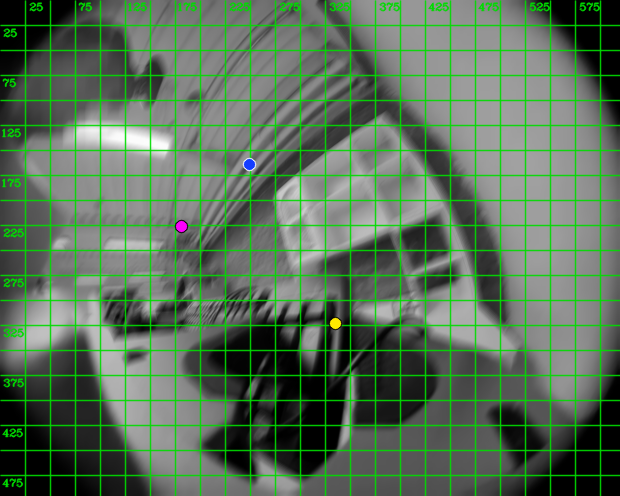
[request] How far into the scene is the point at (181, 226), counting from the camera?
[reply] 2.43 m.
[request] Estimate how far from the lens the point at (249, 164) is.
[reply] 1.59 m.
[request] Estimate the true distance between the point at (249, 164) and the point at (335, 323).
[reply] 1.99 m.
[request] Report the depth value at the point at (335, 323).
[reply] 0.09 m.
